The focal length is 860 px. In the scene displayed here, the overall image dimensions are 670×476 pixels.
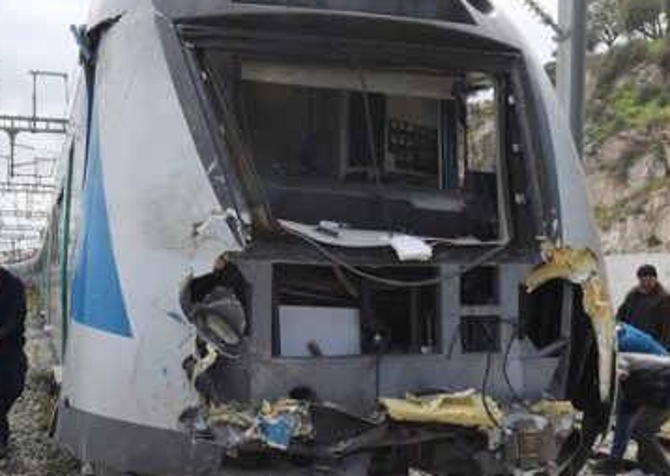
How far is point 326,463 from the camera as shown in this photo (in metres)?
3.61

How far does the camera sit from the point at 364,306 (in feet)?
13.1

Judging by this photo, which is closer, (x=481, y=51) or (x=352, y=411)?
(x=352, y=411)

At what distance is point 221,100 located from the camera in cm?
405

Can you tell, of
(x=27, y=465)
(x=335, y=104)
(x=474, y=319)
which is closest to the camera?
(x=474, y=319)

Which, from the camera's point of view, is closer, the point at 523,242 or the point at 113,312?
the point at 113,312

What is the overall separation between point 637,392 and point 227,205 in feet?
13.2

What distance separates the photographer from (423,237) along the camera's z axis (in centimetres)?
454

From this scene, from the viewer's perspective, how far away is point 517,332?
4307 millimetres

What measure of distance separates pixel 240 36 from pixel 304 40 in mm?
311

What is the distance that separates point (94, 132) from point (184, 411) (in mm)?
1555

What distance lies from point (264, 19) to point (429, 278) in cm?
144

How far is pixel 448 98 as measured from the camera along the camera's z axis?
5.06m

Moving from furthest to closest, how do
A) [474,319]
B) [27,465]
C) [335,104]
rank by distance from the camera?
[27,465] → [335,104] → [474,319]

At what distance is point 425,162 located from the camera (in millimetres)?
5198

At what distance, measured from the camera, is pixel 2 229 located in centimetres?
4511

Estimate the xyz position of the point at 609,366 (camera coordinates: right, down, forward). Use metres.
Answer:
(1.35, 0.65, 4.46)

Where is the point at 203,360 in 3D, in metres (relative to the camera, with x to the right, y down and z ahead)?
(-0.55, 0.51, 3.51)

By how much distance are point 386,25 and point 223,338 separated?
1.76 m

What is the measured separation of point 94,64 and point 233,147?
1014 millimetres

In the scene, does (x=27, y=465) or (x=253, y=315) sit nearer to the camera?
(x=253, y=315)

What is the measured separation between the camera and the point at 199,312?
3.60 metres

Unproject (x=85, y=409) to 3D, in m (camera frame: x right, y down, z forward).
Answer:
(-1.13, 0.77, 3.76)
